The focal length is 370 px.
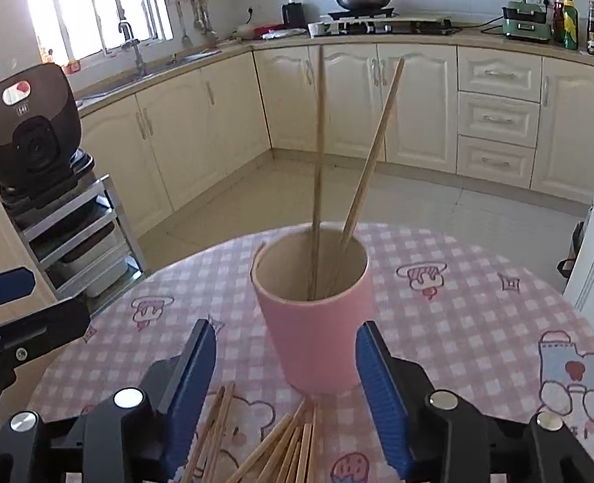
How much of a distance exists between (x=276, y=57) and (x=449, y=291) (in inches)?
77.39

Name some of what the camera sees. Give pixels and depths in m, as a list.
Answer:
- pink cup (316, 326): 0.221 m

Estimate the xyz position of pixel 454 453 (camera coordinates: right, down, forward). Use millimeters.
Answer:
(31, 42, 60)

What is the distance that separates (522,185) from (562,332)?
1.593 m

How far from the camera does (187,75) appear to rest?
168.2 cm

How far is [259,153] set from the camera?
2285 mm

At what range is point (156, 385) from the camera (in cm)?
8.4

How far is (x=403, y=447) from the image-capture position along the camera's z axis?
0.229 feet

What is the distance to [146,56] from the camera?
78.20 inches

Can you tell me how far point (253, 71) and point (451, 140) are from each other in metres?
1.201

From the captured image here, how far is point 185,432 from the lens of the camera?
3.09 inches

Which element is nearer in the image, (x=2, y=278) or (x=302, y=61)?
(x=2, y=278)

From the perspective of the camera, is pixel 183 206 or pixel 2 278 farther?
pixel 183 206

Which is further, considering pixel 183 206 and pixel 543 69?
pixel 183 206

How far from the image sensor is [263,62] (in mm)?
2008

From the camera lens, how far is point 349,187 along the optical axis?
76.11 inches

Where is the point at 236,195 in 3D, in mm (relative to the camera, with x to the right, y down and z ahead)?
(-340, -257, 2065)

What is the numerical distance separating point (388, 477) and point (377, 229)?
28.7 centimetres
